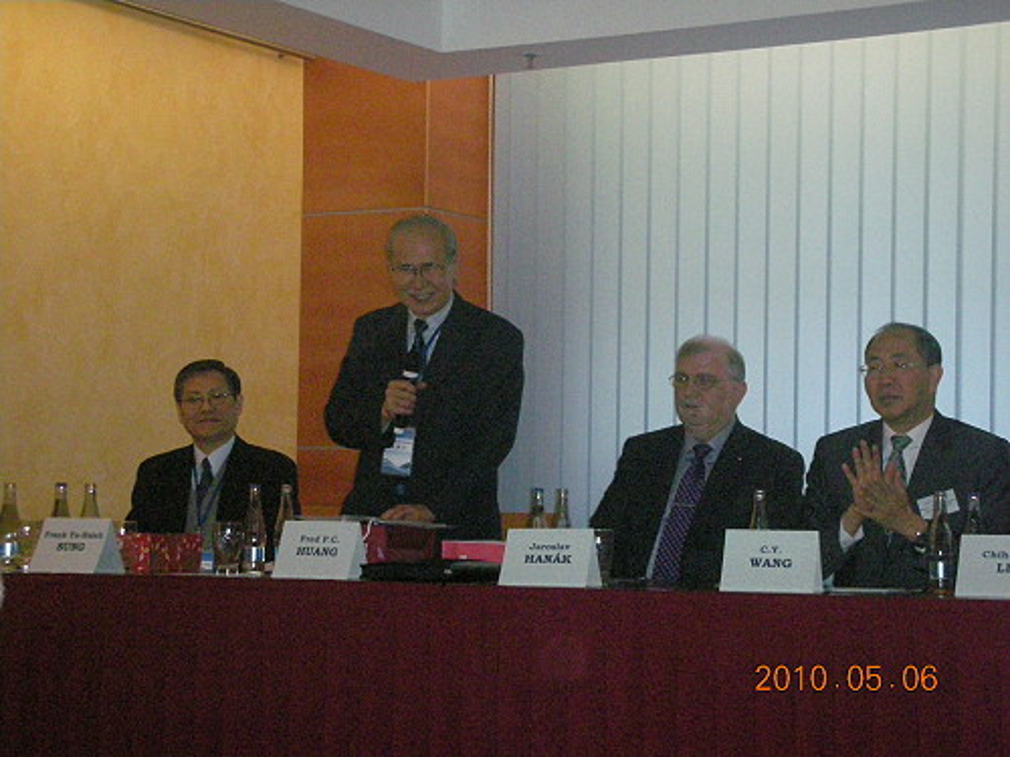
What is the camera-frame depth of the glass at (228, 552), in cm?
619.6
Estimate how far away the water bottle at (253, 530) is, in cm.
622.9
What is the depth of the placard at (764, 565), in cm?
557.2
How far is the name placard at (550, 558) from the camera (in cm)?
576.4
